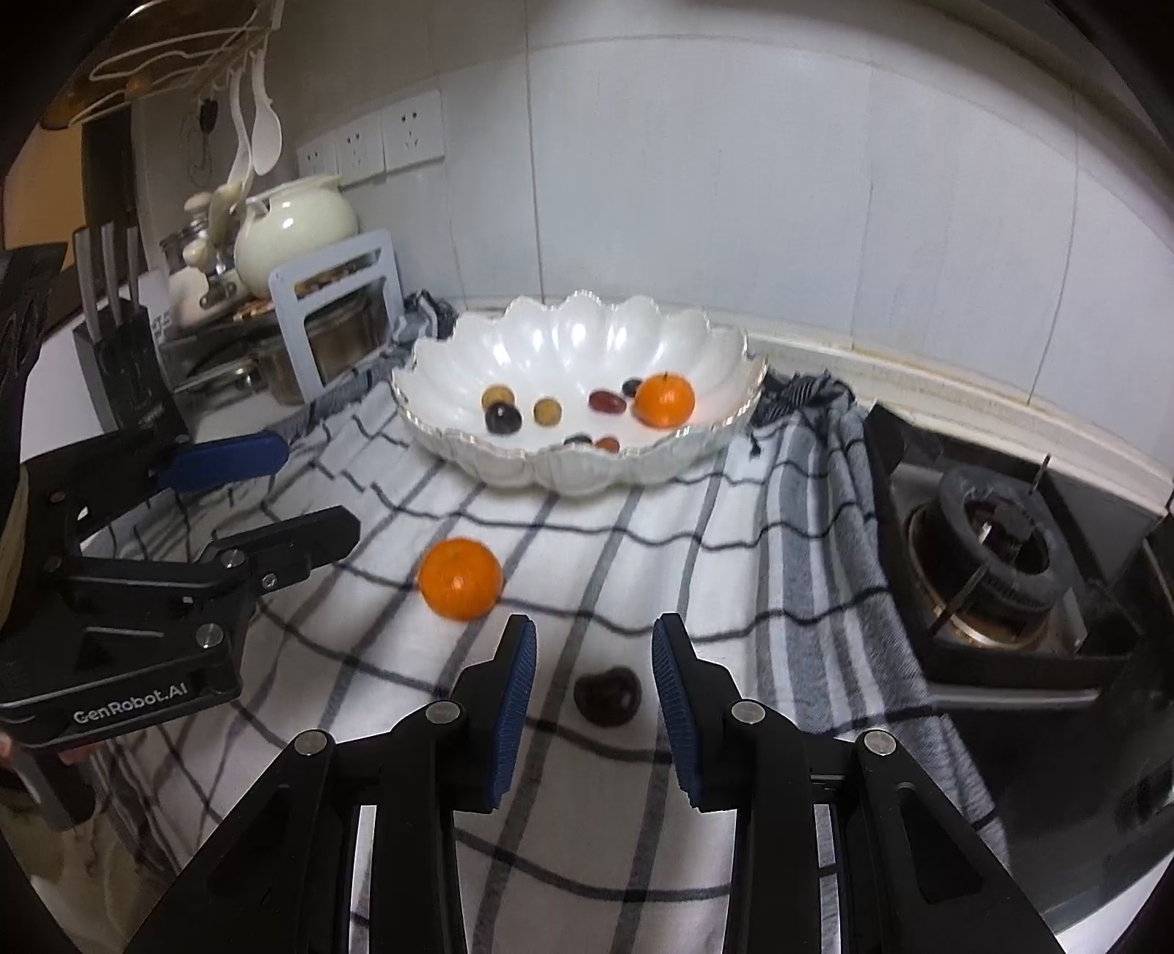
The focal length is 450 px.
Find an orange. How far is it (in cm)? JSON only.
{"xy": [458, 577], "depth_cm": 21.4}
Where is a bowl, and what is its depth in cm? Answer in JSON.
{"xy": [569, 349], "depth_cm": 42.7}
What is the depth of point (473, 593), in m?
0.215
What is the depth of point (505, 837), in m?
0.145
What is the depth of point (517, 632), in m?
0.106
